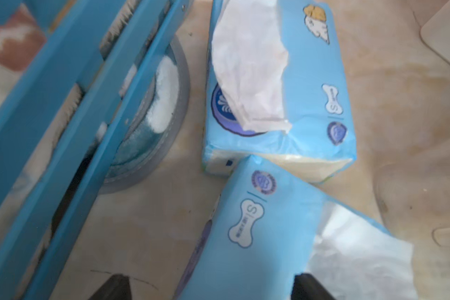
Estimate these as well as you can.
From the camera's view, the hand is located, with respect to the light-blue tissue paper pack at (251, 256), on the left.
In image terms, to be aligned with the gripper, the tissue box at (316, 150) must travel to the left.
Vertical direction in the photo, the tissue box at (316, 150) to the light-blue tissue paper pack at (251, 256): down.
